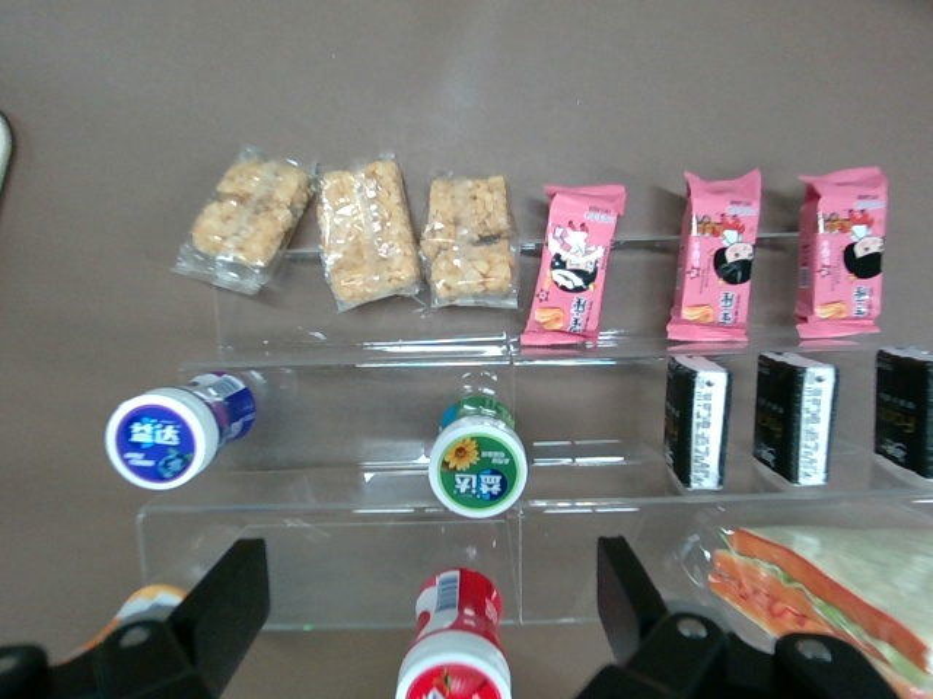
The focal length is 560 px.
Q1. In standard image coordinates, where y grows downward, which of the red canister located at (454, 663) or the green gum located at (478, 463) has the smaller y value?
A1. The green gum.

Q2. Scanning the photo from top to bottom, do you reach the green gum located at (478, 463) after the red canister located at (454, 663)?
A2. No.

